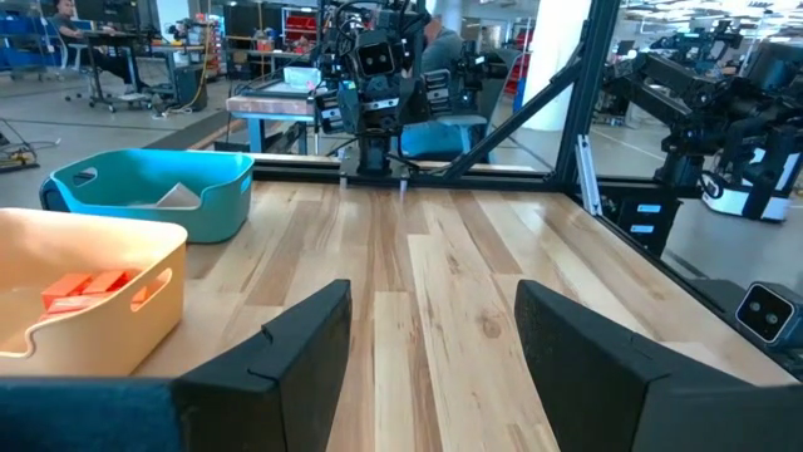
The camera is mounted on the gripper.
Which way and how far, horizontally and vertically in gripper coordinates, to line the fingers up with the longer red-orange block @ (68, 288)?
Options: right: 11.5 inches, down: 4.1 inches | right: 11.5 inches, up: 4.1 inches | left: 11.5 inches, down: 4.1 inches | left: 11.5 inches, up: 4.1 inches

left: 11.5 inches, down: 4.1 inches

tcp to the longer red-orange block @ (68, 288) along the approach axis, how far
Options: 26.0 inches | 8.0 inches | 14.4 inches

8.0 inches

